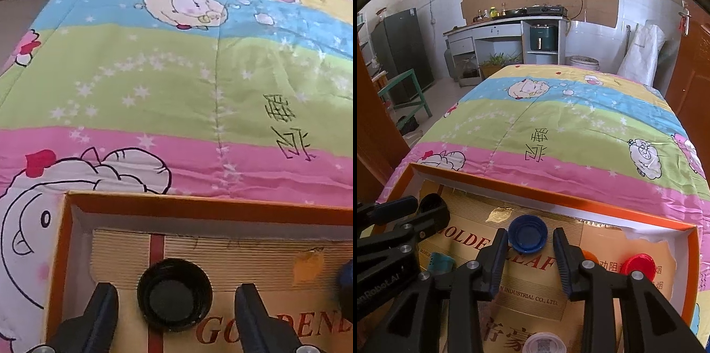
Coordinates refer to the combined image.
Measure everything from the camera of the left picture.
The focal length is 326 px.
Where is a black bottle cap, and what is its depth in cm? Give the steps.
Pixel: (175, 293)
Edge pixels: (137, 295), (212, 295)
Size in the image = 212 − 137 = 75 px
True size ≈ 3.1 cm
Depth = focal length × true size ÷ size in the image = 326 × 3.1 ÷ 75 = 13.5 cm
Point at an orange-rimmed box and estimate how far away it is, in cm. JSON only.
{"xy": [290, 211], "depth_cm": 13.4}
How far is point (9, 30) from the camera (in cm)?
110.1
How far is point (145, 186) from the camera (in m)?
0.165
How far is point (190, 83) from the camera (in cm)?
21.4
